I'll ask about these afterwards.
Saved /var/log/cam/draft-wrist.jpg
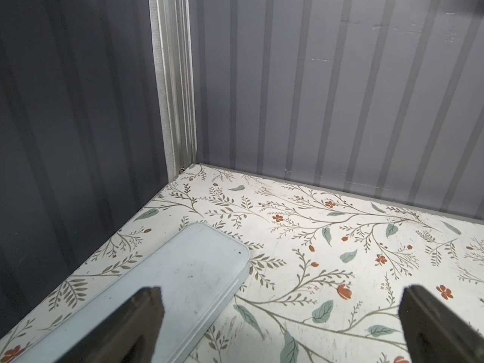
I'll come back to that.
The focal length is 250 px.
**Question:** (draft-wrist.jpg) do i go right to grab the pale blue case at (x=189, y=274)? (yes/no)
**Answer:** No.

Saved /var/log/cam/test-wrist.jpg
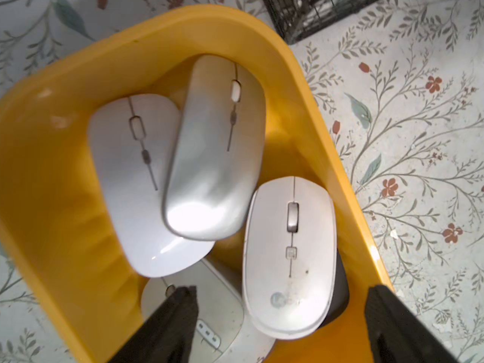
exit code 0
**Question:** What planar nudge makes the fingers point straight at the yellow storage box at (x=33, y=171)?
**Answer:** Left by 0.135 meters, then up by 0.017 meters.

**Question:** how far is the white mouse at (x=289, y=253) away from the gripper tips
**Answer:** 0.057 meters.

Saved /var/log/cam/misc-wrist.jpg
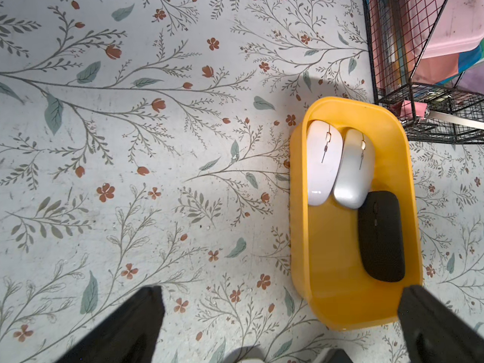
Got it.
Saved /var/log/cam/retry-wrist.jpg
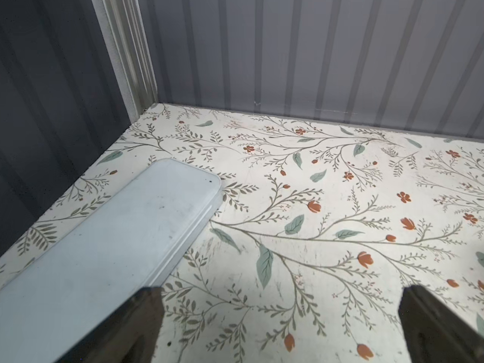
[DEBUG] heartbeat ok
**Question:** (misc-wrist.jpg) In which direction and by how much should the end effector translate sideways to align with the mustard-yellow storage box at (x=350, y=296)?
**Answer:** Right by 0.092 meters.

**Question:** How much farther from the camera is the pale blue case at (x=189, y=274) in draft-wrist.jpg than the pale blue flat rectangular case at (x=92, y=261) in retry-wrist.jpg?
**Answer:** 0.045 meters.

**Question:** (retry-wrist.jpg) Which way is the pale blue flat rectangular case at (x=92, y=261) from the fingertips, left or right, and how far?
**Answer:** Left by 0.143 meters.

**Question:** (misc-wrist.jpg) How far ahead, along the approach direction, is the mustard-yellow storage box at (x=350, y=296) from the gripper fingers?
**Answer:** 0.146 meters.

